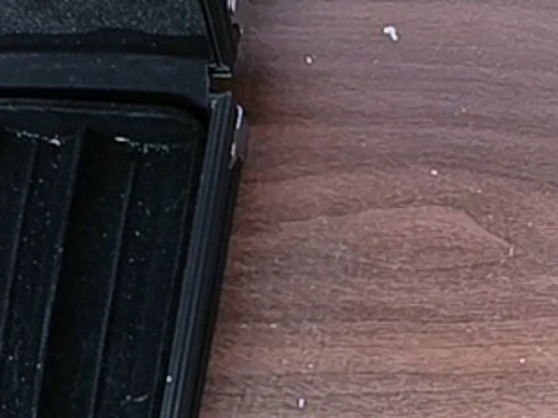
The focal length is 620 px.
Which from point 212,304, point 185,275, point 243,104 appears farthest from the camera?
point 243,104

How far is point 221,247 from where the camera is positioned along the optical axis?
0.685 ft

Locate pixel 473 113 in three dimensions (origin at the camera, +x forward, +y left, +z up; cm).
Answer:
(21.2, -7.0, 3.5)

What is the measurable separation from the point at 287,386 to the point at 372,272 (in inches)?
1.92

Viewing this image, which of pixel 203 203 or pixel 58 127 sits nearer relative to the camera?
pixel 203 203

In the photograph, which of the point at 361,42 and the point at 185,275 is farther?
the point at 361,42

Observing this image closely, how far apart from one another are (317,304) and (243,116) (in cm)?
7.3

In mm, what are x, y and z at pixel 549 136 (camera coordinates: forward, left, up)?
(207, -97, 28)

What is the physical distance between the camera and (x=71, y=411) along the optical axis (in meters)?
0.20

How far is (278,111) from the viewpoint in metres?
0.22

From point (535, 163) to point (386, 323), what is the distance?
7.7 centimetres

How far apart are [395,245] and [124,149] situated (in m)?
0.10

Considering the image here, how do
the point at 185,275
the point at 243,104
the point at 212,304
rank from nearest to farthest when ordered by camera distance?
the point at 185,275, the point at 212,304, the point at 243,104

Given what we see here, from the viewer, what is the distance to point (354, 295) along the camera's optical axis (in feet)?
0.68

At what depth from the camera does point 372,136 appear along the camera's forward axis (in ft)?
0.71

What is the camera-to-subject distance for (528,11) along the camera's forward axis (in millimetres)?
215

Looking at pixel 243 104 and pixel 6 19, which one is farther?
pixel 243 104

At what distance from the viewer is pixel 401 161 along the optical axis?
0.698 ft

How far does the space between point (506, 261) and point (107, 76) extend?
146 millimetres

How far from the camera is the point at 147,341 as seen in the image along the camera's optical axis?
0.673 ft

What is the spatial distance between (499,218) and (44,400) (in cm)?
17.3

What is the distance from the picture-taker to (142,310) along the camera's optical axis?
20.9 centimetres

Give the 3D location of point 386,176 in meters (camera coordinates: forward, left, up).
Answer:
(0.213, -0.037, 0.012)
